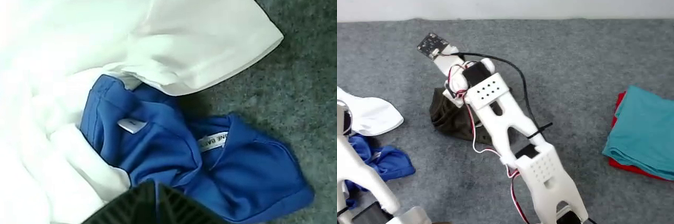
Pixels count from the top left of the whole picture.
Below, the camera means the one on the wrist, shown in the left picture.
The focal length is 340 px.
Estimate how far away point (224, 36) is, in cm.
24.1
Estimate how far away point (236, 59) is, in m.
0.239
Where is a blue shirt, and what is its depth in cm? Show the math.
Location: (183, 159)
Edges: (84, 113), (313, 198)
Size in the image = √((313 - 84)² + (198 - 113)²) = 244 px
Actual size ≈ 17.0 cm
Depth = focal length · actual size / size in the image = 340 · 17.0 / 244 = 23.7 cm
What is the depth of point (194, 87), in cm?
23.6
